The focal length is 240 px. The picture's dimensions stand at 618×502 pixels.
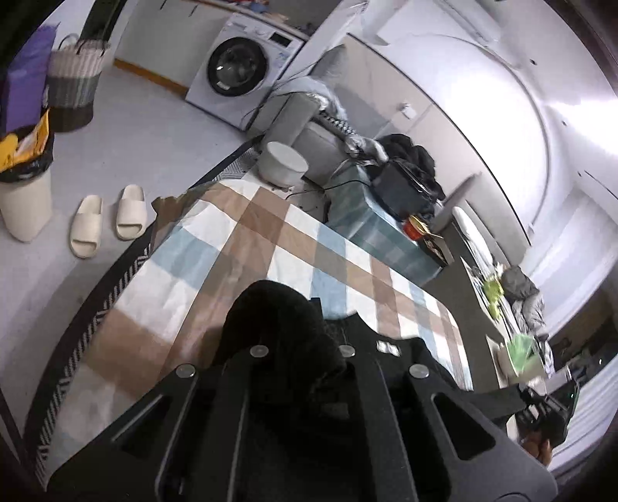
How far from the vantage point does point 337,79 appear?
169.5 cm

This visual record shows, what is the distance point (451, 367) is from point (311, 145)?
165.7 centimetres

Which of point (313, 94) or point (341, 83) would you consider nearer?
point (313, 94)

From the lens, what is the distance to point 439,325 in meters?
0.53

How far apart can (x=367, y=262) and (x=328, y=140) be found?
1.41 meters

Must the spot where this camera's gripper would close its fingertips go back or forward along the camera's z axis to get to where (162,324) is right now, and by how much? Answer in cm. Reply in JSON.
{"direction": "forward", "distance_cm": 6.8}

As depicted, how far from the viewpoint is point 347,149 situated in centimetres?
167.7

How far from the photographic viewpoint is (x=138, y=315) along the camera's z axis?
0.615 feet

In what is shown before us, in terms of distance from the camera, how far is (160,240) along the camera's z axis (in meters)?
0.27

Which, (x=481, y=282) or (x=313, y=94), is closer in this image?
(x=481, y=282)

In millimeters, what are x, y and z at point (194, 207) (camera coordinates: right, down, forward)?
(-157, -56, 324)

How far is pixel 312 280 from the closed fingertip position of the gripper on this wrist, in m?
0.25

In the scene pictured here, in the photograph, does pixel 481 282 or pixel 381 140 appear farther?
pixel 381 140

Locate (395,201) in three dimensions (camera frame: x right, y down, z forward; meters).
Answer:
(0.505, -0.237, 1.194)

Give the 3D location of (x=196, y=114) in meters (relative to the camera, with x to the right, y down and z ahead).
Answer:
(-0.908, -1.135, 1.698)

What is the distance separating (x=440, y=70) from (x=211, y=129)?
235.0cm

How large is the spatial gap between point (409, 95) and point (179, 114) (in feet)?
7.12

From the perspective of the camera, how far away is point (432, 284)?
45.57 inches

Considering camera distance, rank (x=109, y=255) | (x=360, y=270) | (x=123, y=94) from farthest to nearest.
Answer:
(x=123, y=94), (x=109, y=255), (x=360, y=270)

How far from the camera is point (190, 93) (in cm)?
169.3

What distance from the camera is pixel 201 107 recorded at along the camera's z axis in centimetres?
177.3

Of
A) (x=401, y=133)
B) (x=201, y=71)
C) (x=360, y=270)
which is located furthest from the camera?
(x=401, y=133)

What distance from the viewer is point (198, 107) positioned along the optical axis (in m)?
1.79

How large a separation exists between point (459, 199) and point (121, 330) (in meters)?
3.15

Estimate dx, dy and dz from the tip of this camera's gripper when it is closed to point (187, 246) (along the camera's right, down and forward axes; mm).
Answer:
(-143, -34, 146)

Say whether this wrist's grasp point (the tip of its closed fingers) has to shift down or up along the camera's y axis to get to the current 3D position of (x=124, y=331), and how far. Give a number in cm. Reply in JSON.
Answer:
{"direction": "down", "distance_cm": 4.6}

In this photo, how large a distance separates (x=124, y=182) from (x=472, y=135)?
3116 mm
